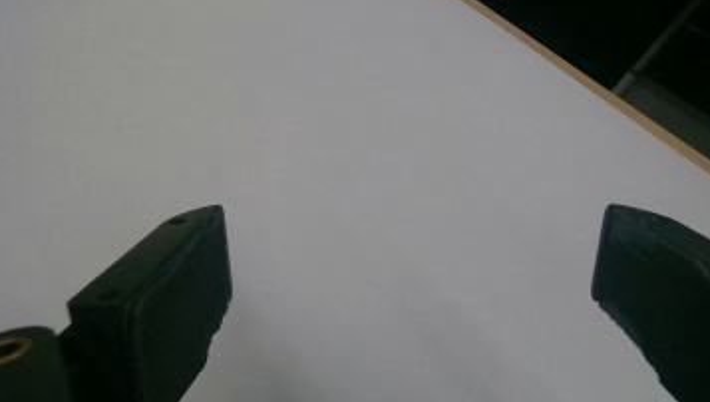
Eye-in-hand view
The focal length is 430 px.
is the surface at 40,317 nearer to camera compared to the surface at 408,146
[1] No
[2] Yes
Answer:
2
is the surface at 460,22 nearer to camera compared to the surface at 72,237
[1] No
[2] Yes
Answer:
1
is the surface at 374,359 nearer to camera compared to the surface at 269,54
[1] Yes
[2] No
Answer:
1
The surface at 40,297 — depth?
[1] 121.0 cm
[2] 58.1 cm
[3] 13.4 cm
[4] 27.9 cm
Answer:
3
